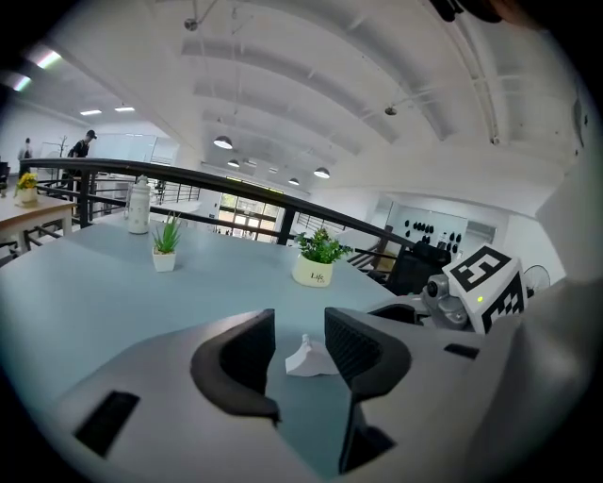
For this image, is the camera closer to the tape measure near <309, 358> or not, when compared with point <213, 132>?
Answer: yes
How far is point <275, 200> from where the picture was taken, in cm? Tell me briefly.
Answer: Seen from the camera, point <275, 200> lies at a depth of 76.1 centimetres.
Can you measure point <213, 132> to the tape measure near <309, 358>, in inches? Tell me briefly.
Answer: The segment joining point <213, 132> and the tape measure near <309, 358> has a length of 258.6 inches.
